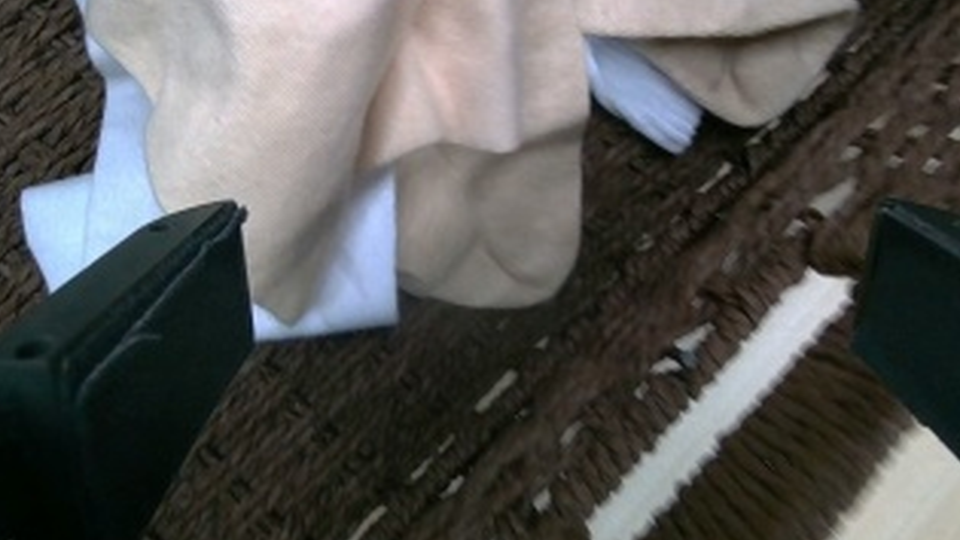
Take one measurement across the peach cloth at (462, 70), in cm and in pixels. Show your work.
True size ≈ 19.1 cm
Edge pixels: (129, 70), (818, 70)
Size in pixels = 818 − 129 = 689 px
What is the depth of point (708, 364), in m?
0.148
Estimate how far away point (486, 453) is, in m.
0.181
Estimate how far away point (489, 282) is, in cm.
19.0
